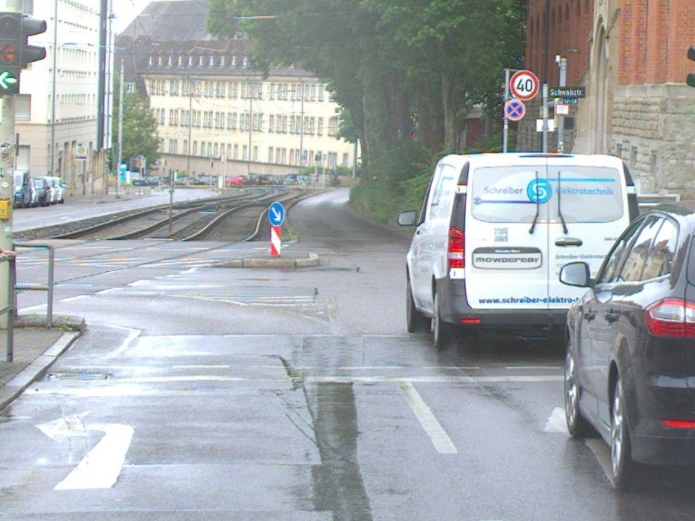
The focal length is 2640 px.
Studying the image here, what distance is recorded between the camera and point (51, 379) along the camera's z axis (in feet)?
67.8

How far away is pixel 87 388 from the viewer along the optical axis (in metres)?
20.1

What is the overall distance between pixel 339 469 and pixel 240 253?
102 feet

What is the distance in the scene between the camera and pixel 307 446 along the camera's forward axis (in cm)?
1562

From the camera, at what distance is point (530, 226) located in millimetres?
23418

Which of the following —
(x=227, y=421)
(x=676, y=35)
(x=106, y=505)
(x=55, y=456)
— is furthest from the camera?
(x=676, y=35)

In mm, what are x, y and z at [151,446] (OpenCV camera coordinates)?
(-1162, 1097, 15796)

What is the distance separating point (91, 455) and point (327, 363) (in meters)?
8.11

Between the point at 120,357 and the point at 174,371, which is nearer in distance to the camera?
the point at 174,371

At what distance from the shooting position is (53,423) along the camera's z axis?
691 inches

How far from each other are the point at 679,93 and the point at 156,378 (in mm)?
35099

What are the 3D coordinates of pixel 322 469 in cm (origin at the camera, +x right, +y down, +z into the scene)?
(-13, 113, 1438)

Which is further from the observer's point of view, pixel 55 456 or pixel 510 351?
pixel 510 351

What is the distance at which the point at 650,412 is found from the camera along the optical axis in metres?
12.2

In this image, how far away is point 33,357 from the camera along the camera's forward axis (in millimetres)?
22427

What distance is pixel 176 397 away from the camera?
64.9 ft

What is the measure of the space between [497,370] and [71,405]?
5.38m

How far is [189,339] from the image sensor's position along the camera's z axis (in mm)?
26303

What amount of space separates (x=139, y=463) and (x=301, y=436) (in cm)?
208

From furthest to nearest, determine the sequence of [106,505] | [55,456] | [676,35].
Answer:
1. [676,35]
2. [55,456]
3. [106,505]

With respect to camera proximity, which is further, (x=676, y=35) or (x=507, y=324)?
(x=676, y=35)

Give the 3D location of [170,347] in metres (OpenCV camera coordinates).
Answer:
(-1.69, 0.83, 25.40)

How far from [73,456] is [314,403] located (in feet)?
13.4
